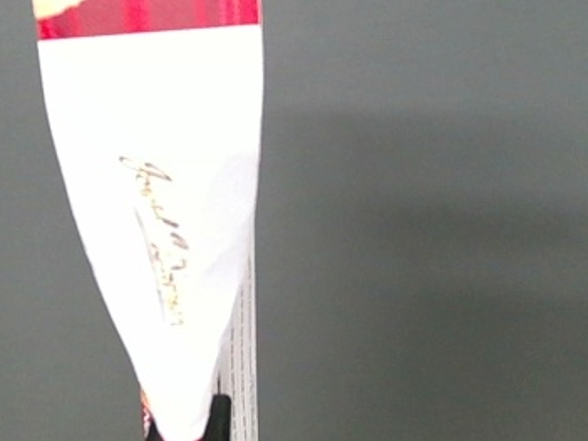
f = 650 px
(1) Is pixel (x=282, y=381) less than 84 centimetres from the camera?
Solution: Yes
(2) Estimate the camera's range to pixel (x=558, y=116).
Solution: 49 centimetres
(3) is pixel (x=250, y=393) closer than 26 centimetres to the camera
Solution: No
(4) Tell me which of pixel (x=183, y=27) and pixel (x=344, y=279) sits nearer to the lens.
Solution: Pixel (x=183, y=27)
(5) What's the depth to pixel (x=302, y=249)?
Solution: 52 centimetres
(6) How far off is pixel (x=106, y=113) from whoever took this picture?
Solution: 12 centimetres
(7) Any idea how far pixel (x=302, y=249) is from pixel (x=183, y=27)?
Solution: 41 centimetres
